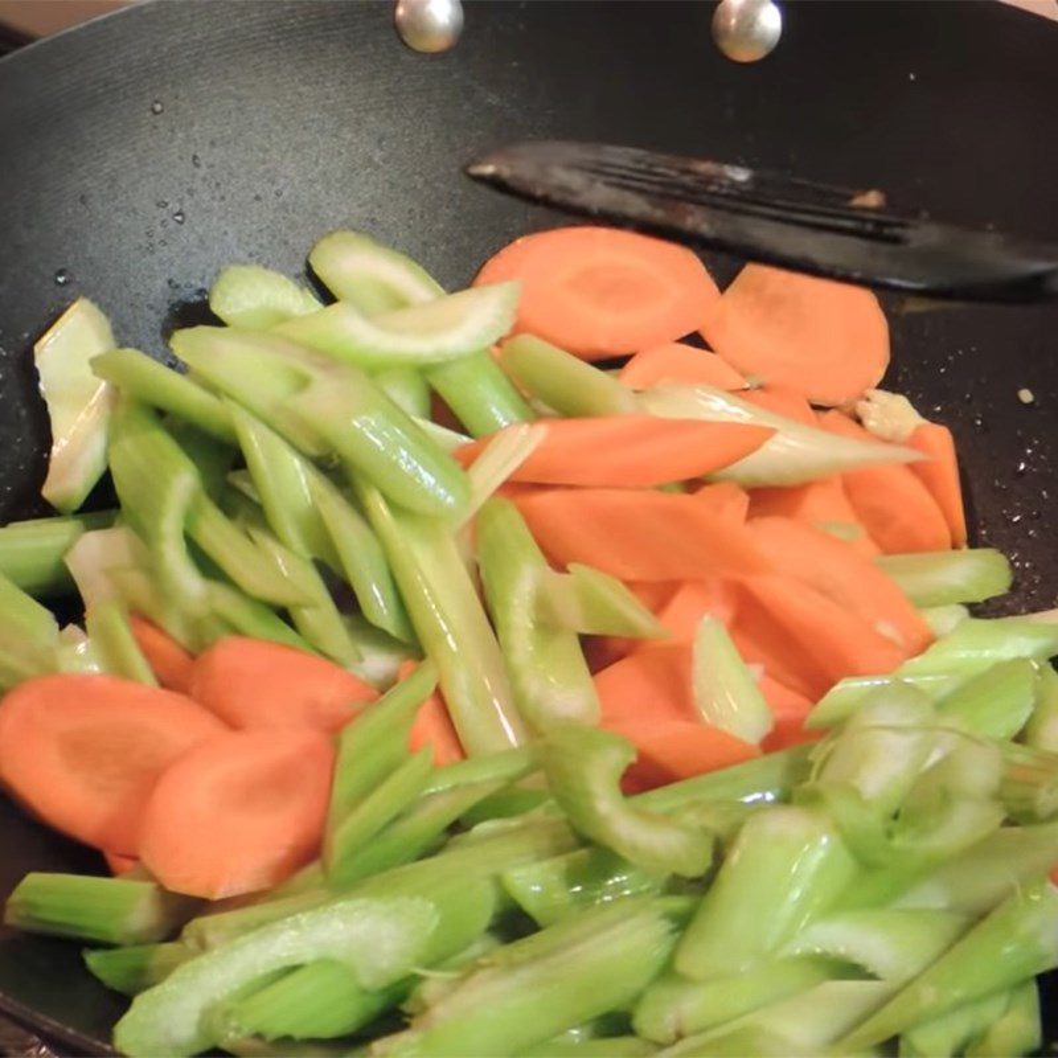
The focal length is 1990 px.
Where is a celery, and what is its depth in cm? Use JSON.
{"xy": [779, 448], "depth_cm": 35.7}
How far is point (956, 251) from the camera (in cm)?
35.8
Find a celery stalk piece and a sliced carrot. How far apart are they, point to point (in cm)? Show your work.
Celery stalk piece: at (327, 411), depth: about 33.3 cm
Sliced carrot: at (628, 450), depth: about 34.2 cm
Offset in the image plane: about 5.1 cm
Depth offset = 34.2 - 33.3 = 0.9 cm
Distance = sqrt(offset in the image plane^2 + depth offset^2) = sqrt(5.1^2 + 0.9^2) = 5.2 cm
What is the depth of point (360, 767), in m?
0.303
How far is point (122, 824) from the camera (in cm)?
31.4
